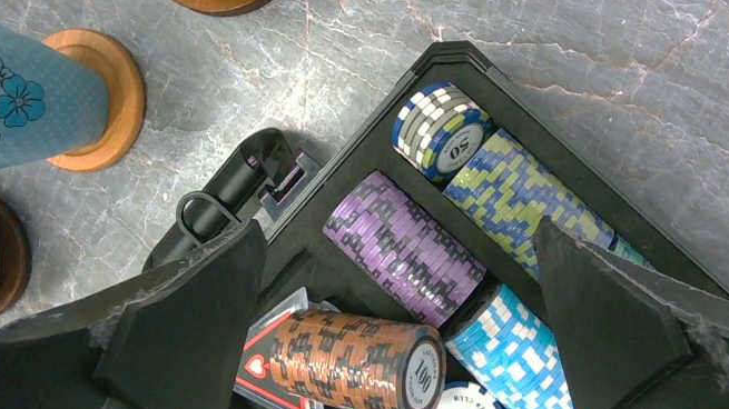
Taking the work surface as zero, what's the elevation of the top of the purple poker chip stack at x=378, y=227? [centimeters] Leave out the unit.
6.9
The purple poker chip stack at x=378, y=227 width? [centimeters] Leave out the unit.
3.7
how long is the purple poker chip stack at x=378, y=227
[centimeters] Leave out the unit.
6.7
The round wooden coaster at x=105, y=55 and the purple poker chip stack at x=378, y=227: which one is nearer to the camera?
purple poker chip stack
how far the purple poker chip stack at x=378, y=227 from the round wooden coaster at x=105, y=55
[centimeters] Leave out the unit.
21.7
